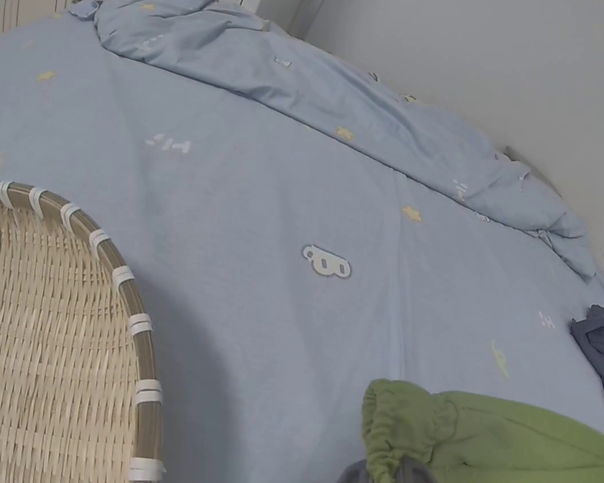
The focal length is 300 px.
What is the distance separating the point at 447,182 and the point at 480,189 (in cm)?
7.8

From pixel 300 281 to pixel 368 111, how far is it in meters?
0.385

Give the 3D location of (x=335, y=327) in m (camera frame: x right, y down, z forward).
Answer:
(0.027, 0.072, 0.242)

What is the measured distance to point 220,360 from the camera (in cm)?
19.5

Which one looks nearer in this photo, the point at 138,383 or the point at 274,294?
the point at 138,383

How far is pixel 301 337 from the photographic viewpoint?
0.226 metres

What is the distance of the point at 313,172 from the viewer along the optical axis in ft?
1.290

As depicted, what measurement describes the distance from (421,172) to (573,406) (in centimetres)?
47.3

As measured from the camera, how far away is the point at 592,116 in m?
1.041

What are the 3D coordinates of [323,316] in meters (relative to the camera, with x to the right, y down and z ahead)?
(0.017, 0.063, 0.246)

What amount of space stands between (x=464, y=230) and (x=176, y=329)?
1.462 ft

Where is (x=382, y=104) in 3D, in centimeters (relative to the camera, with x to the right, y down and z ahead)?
(13.5, -25.8, 52.8)

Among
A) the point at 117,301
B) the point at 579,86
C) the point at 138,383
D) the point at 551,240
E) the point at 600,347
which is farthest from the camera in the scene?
the point at 579,86

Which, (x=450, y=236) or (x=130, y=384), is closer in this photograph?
(x=130, y=384)

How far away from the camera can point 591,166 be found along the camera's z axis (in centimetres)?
105.3

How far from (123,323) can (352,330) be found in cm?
17.7

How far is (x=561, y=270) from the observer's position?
56.0cm

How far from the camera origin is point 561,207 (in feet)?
2.018

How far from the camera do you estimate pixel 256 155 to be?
37.5 centimetres

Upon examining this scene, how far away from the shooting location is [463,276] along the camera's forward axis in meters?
0.364

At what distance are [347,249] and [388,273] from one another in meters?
0.052

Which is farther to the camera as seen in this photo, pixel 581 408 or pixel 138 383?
pixel 581 408

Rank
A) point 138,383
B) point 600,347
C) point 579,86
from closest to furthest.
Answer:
point 138,383
point 600,347
point 579,86
